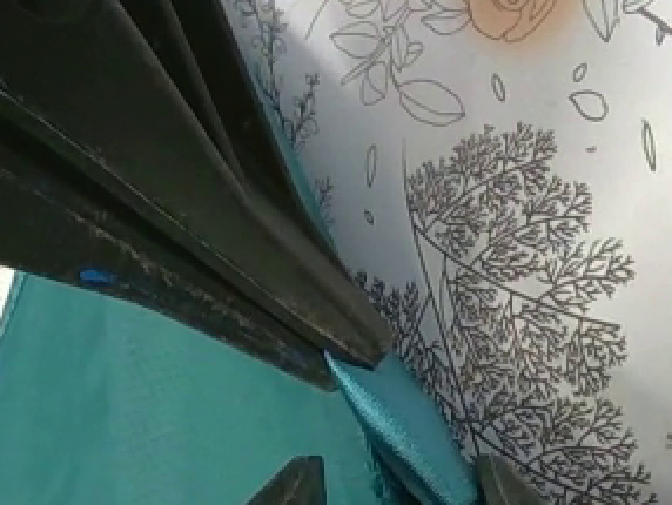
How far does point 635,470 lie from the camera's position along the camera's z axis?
0.14 meters

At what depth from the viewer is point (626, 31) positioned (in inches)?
6.20

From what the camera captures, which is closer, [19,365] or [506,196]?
[506,196]

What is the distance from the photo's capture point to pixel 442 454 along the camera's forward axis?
139mm

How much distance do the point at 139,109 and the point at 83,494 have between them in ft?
0.68

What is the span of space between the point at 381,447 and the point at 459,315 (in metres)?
0.04

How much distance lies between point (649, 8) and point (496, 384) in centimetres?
7.0

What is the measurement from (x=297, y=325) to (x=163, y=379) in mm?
124

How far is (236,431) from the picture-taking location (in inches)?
9.06

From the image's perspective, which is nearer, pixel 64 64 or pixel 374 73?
pixel 64 64

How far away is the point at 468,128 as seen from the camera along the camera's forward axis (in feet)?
0.60

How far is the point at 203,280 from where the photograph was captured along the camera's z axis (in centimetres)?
13.3

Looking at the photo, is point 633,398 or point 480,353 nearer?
point 633,398

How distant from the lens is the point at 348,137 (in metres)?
0.21

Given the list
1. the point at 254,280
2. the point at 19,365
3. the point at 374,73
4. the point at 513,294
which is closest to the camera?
the point at 254,280

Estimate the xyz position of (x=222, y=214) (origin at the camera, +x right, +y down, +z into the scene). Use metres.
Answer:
(-0.015, -0.005, 0.128)

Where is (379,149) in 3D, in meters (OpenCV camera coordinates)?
(0.010, -0.022, 0.203)

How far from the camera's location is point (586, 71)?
0.16 m

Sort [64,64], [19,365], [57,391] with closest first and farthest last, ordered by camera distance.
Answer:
1. [64,64]
2. [57,391]
3. [19,365]

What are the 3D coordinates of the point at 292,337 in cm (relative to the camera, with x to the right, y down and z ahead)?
(-0.7, 1.3, 14.5)

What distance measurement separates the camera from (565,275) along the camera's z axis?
161 millimetres

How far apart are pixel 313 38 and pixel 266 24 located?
0.02 metres

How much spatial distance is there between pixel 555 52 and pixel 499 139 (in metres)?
0.02
